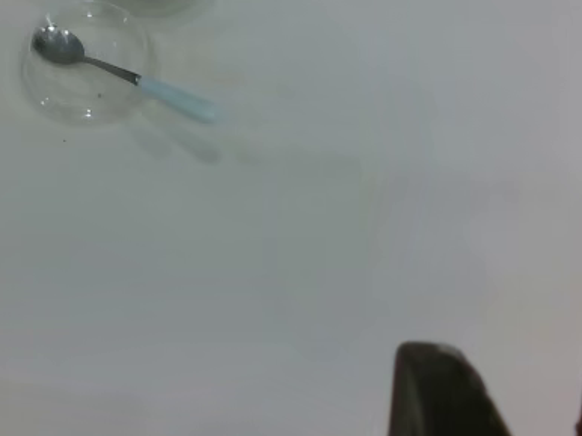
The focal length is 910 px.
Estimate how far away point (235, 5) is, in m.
0.60
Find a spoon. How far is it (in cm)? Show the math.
Pixel: (53, 42)
Edges: (34, 33), (212, 122)
Apparent size = √((212 − 34)² + (122 − 33)²) = 199 px
Actual size ≈ 12.8 cm
Distance from the camera = focal length × actual size ÷ apparent size = 910 × 12.8 ÷ 199 = 58.5 cm
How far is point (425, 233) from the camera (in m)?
0.52
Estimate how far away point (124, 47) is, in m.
0.58
